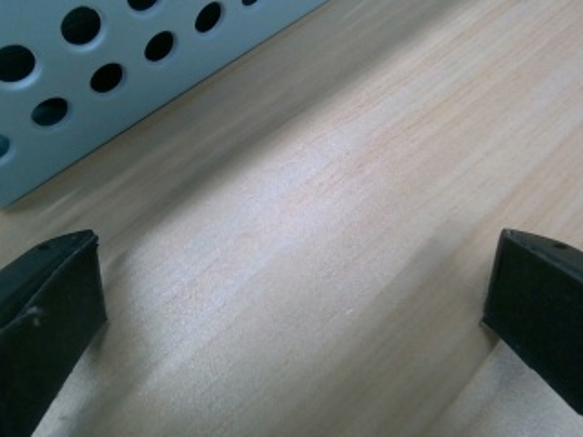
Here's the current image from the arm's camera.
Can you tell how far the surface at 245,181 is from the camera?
0.109m
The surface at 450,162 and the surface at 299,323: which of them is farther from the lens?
the surface at 450,162
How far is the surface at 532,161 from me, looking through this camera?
0.120m
